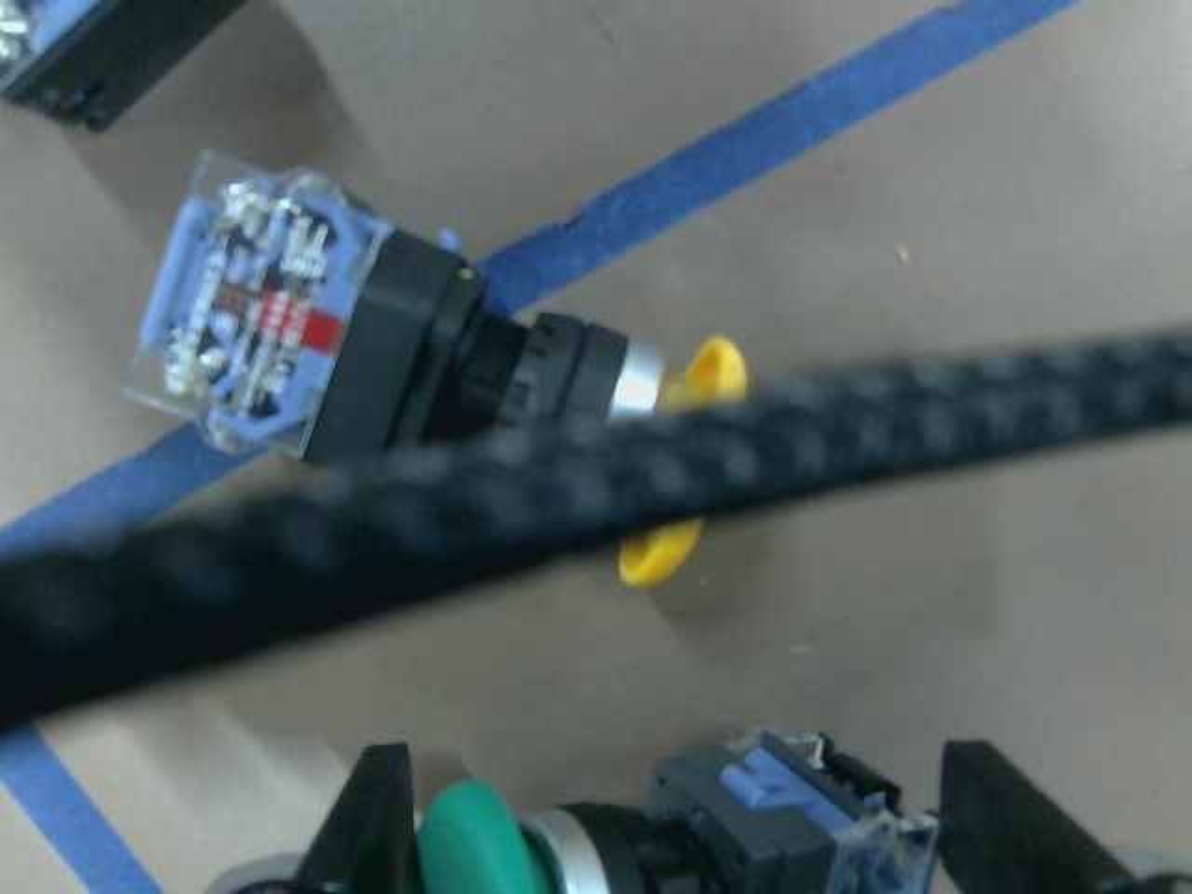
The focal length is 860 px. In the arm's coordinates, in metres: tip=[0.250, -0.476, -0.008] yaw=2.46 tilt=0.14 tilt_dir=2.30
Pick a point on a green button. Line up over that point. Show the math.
Green button: pixel (559, 848)
Going straight down, the gripper lands at: (668, 760)
Gap right in the image ~ -0.023 m
Gap up in the image ~ 0.008 m (as if seen from straight overhead; perspective puts the point's pixel below the landing spot)
Image right, in the arm's axes = (cos(yaw), sin(yaw)) = (cos(2.46), sin(2.46)) = (-0.777, 0.630)
Image up, in the arm's axes = (-sin(yaw), cos(yaw)) = (-0.630, -0.777)
Move = gap right * image right + gap up * image up = -0.023 * (-0.777, 0.630) + 0.008 * (-0.630, -0.777) = (0.013, -0.021) m
Goal = tip + move = (0.250, -0.476) + (0.013, -0.021) = (0.263, -0.497) m
Length of the move = sqrt(0.013**2 + (-0.021)**2) = 0.025 m
Lined up already (within 0.02 m)? 0.025 >= 0.02, so no
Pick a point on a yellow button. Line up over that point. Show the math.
Yellow button: pixel (354, 354)
Going straight down, the gripper lands at: (668, 760)
Gap right in the image ~ -0.047 m
Gap up in the image ~ 0.077 m
Image right, in the arm's axes = (cos(yaw), sin(yaw)) = (cos(2.46), sin(2.46)) = (-0.777, 0.630)
Image up, in the arm's axes = (-sin(yaw), cos(yaw)) = (-0.630, -0.777)
Move = gap right * image right + gap up * image up = -0.047 * (-0.777, 0.630) + 0.077 * (-0.630, -0.777) = (-0.012, -0.089) m
Goal = tip + move = (0.250, -0.476) + (-0.012, -0.089) = (0.238, -0.565) m
Length of the move = sqrt((-0.012)**2 + (-0.089)**2) = 0.090 m
Lined up already (within 0.02 m)? 0.090 >= 0.02, so no
